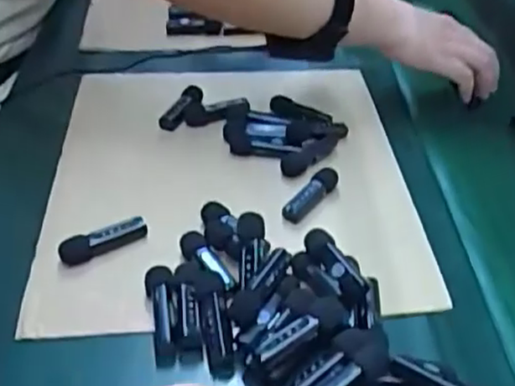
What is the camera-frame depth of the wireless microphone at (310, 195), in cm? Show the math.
Edges: (335, 170), (285, 220)
Actual size across the line of sight: about 5.8 cm
Size in pixels = sqrt((335 - 285)^2 + (220 - 170)^2) = 71 px
Focal length: about 670 px
Depth = focal length * actual size / size in pixels = 670 * 5.8 / 71 = 54.7 cm
